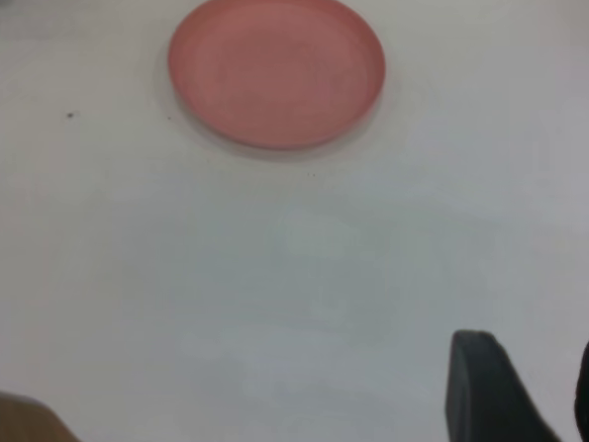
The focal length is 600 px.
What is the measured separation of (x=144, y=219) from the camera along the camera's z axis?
489 mm

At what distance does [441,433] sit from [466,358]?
0.333 meters

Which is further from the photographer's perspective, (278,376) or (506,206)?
(506,206)

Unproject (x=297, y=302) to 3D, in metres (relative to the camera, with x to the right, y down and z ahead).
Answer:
(0.002, 0.062, 0.458)

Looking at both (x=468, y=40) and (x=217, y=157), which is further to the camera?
(x=468, y=40)

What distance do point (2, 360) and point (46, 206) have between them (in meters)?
0.128

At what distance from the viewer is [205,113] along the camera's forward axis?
544 mm

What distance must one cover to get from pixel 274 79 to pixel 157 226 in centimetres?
18.7

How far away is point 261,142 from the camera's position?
533 mm

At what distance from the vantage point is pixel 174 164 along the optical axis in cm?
51.9

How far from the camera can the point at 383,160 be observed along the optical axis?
533mm

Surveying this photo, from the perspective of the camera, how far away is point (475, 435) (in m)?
0.088

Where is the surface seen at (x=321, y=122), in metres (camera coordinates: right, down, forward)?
(0.024, -0.090, 0.549)

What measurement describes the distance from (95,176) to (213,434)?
23.7cm

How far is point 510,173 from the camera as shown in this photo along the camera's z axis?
532mm

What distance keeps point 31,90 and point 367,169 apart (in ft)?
1.027

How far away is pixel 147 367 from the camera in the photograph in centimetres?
42.7

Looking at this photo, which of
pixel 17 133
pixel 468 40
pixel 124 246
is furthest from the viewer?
pixel 468 40

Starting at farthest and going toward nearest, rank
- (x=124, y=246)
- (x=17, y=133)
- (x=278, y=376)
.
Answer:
(x=17, y=133), (x=124, y=246), (x=278, y=376)

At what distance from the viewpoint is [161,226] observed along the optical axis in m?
0.486

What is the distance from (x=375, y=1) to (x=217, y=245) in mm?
334

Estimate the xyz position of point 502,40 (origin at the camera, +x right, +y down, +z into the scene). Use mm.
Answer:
(212, -185, 620)

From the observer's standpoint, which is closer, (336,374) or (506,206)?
(336,374)
